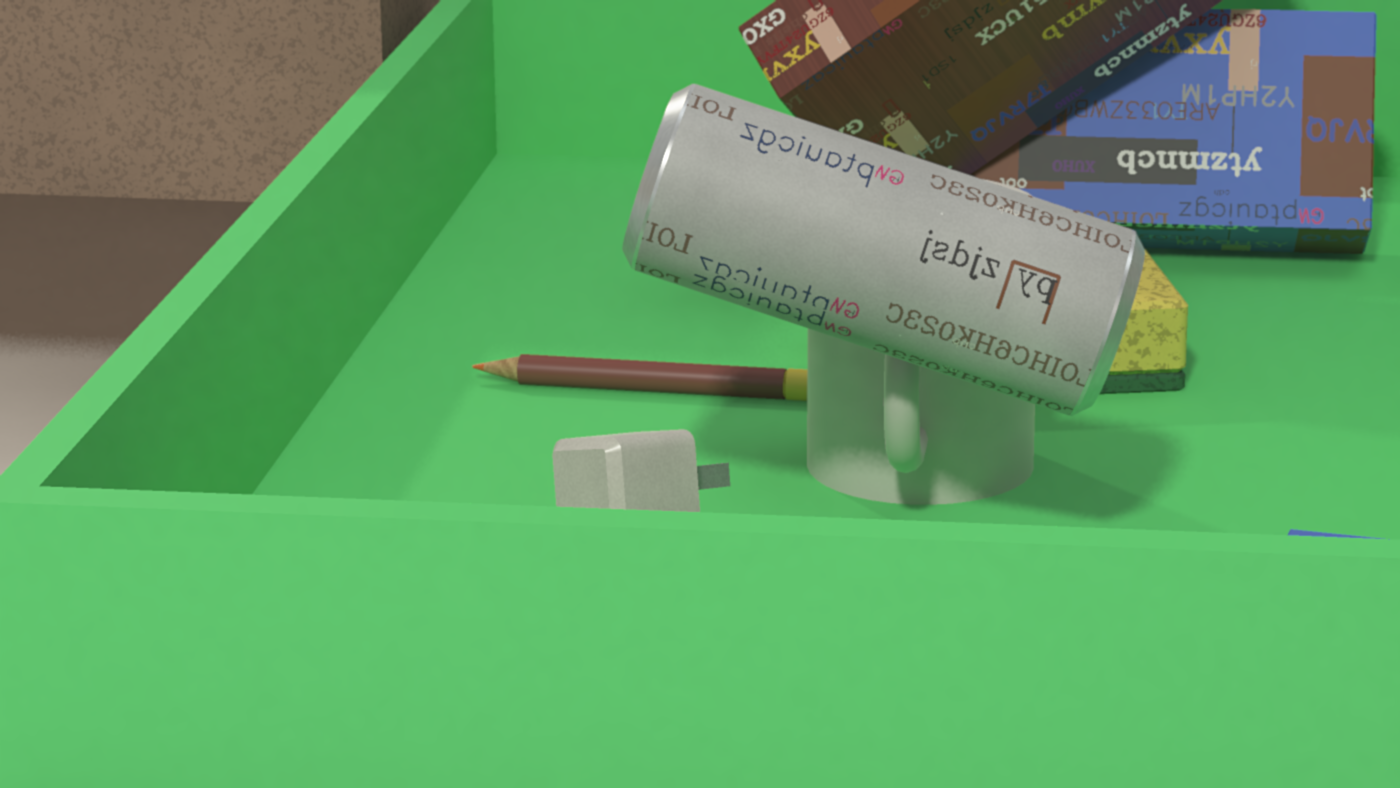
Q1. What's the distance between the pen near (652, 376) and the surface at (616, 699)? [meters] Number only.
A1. 0.302

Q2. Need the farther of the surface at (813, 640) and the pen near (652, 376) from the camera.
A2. pen near (652, 376)

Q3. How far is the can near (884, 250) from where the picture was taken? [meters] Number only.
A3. 0.911

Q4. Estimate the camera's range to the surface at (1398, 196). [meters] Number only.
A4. 1.314

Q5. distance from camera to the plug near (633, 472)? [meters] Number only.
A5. 0.883

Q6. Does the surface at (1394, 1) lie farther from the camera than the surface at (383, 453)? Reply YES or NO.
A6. YES

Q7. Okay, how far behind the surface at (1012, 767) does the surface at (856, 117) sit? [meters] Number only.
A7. 0.379

